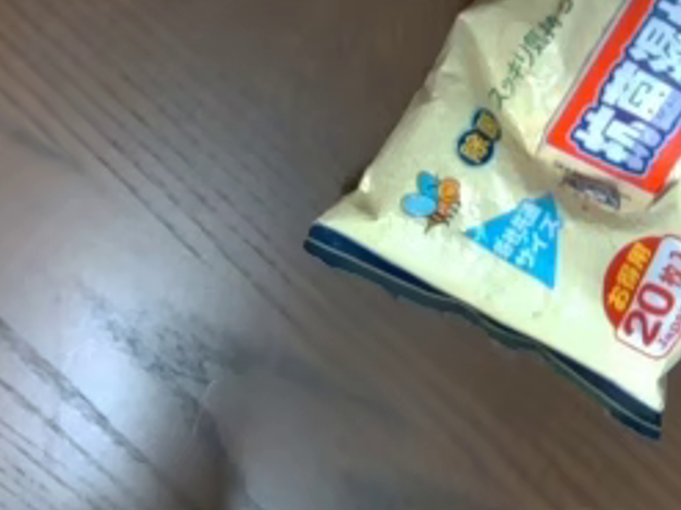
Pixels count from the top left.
[request] Estimate the camera's range to the spot at x=53, y=39.
[a] 15.5cm
[b] 30.9cm
[reply] [b]
[request] Quick check: how far is the spot at x=621, y=59 from the spot at x=186, y=56?
[a] 35.6cm
[b] 55.9cm
[c] 14.4cm
[d] 22.6cm
[reply] [c]
[request] Between the spot at x=111, y=84 and the spot at x=621, y=59, what's closest to the camera?
[a] the spot at x=111, y=84
[b] the spot at x=621, y=59
[reply] [b]
[request] How far is it from the spot at x=111, y=84 over to the spot at x=28, y=45?
[a] 3.3cm
[b] 1.2cm
[c] 2.0cm
[reply] [a]
[request] Please report the distance between the lens and the spot at x=186, y=56.
[a] 30.9cm
[b] 64.9cm
[c] 286.6cm
[d] 136.3cm
[reply] [a]
[request] What's the range from the camera to the spot at x=370, y=241?
[a] 48.5cm
[b] 82.2cm
[c] 16.9cm
[d] 28.6cm
[reply] [d]
